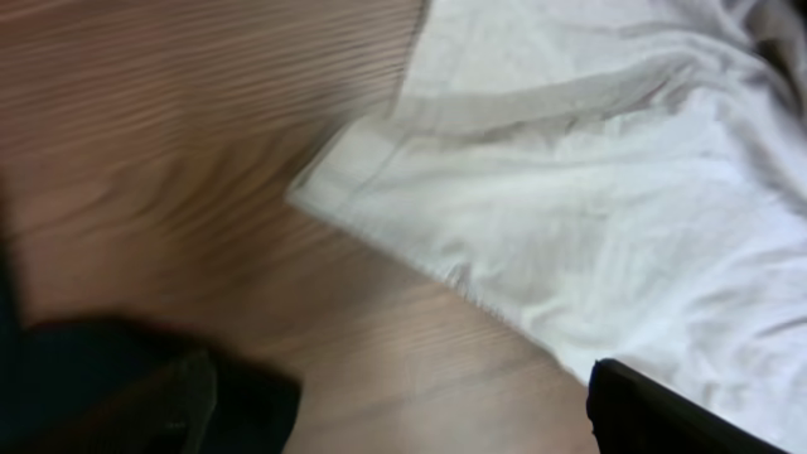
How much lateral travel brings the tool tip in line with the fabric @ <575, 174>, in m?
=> Right by 0.114 m
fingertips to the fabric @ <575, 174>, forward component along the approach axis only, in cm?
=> 19.2 cm
